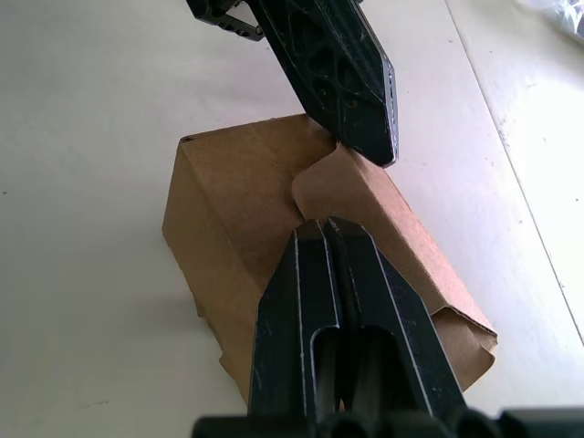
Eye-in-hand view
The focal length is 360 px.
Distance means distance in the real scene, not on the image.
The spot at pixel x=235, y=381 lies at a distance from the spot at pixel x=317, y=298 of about eight centimetres.
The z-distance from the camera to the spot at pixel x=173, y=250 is fourteen centimetres.
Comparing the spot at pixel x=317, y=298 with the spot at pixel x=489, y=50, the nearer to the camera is the spot at pixel x=317, y=298.
